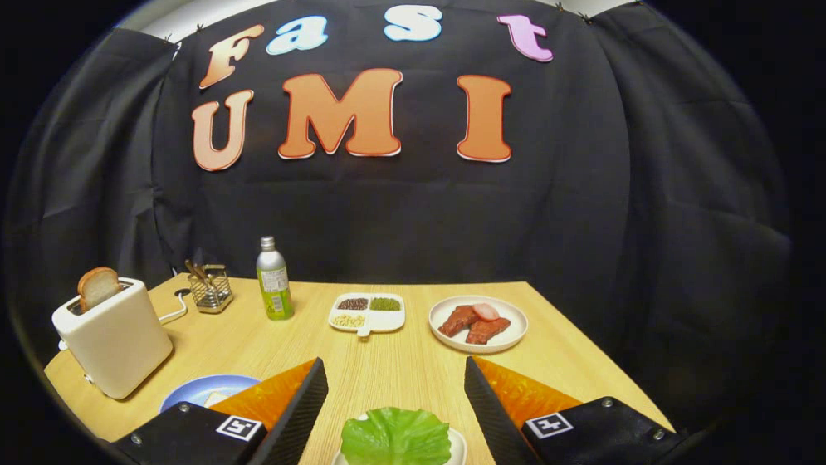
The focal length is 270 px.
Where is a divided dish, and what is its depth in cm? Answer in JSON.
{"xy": [366, 312], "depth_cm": 55.7}
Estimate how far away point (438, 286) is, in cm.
72.6
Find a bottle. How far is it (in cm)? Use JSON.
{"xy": [272, 278], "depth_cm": 50.1}
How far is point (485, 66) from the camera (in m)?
0.586
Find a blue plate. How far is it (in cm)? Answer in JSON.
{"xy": [195, 392], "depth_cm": 25.0}
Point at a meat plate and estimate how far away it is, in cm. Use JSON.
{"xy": [477, 324], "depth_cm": 49.3}
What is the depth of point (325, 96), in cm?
64.0
